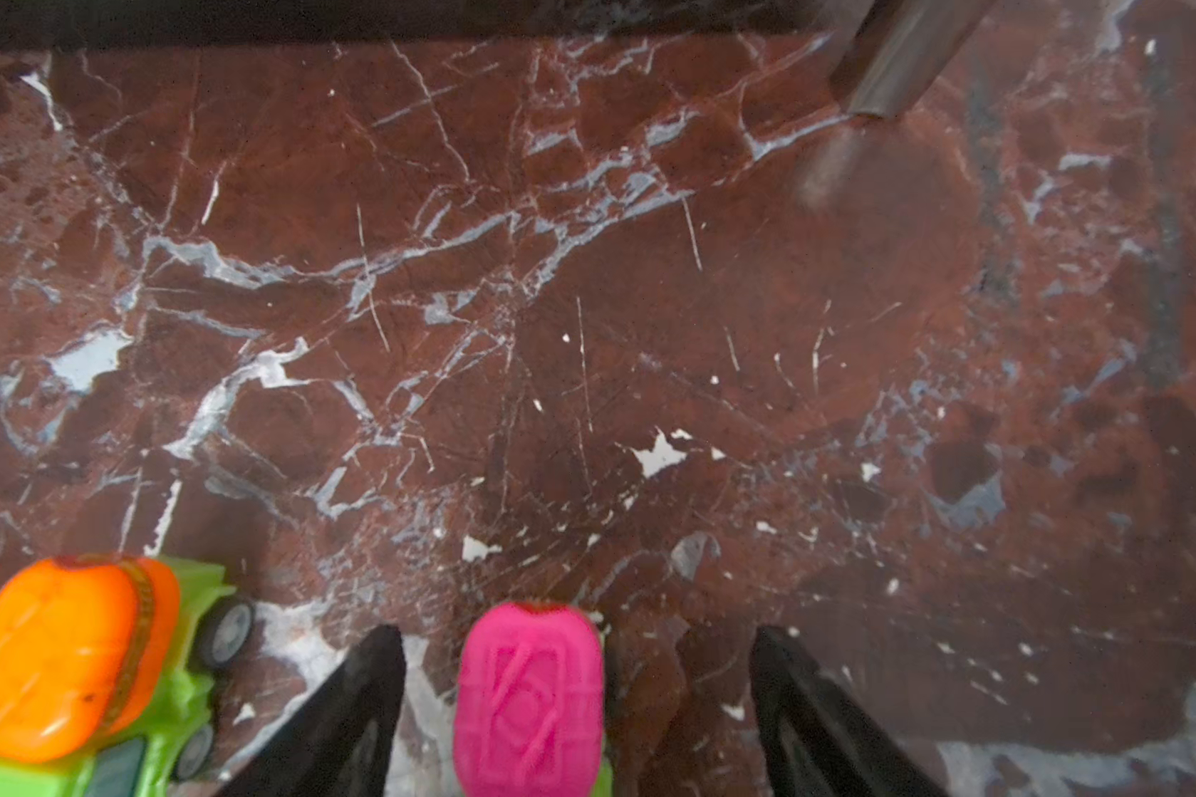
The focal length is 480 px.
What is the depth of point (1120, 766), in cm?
10.2
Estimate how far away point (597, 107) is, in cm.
14.9
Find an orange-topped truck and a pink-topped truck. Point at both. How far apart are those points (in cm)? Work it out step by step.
Orange-topped truck: at (75, 667), depth ≈ 8.1 cm
Pink-topped truck: at (531, 698), depth ≈ 8.1 cm
Difference in the image plane ≈ 7.8 cm
Depth difference = 8.1 − 8.1 = 0.0 cm
Total distance = √(difference in the image plane² + depth difference²) = √(7.8² + 0.0²) = 7.8 cm
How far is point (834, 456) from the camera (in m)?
0.120
